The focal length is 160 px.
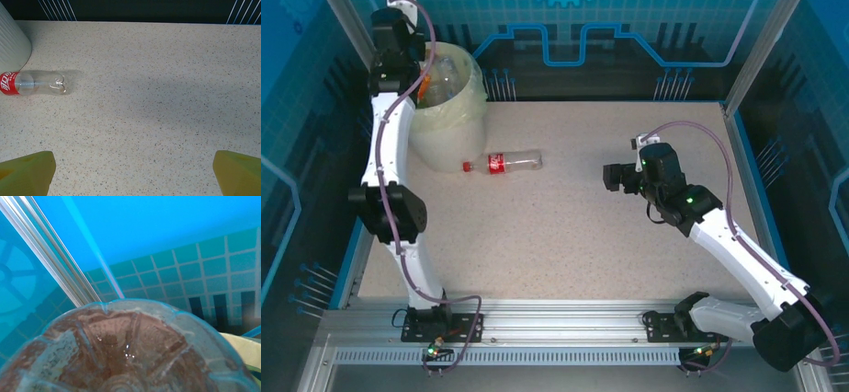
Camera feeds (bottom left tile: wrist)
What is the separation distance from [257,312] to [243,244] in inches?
5.48

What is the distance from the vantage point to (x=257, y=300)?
0.884 feet

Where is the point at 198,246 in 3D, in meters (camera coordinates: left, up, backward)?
(-0.104, 0.073, -0.243)

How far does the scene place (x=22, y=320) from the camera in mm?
261

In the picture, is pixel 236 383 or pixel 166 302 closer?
pixel 236 383

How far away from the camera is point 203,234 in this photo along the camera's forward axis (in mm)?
230

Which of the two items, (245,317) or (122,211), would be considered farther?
(245,317)

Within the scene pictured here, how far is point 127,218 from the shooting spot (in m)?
0.247

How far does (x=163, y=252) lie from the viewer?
0.871 ft

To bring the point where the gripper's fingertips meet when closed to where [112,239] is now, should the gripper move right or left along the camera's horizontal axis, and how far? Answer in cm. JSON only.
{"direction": "left", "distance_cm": 3.2}

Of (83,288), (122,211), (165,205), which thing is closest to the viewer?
(165,205)

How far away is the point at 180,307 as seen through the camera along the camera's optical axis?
1.088ft

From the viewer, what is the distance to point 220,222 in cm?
21.4

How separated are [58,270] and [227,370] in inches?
12.67

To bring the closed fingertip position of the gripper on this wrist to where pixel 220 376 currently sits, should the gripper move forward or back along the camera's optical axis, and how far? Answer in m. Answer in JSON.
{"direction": "back", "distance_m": 0.034}

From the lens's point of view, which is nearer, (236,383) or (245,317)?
(236,383)

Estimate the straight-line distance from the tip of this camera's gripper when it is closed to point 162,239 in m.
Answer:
0.206

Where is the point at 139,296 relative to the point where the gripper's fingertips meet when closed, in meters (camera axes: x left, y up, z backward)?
(-0.017, 0.028, -0.253)

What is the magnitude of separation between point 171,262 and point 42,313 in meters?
0.251

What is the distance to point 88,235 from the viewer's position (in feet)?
0.931

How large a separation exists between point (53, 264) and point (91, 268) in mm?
74

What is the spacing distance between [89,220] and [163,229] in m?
0.124

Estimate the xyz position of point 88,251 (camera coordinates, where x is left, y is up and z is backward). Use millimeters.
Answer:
(80, 82, -305)

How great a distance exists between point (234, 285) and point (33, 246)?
1.167 ft

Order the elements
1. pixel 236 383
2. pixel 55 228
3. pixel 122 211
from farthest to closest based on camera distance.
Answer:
pixel 55 228 → pixel 122 211 → pixel 236 383

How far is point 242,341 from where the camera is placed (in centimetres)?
20.4

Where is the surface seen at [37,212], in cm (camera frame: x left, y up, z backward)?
(15.9, 13.8, -26.9)
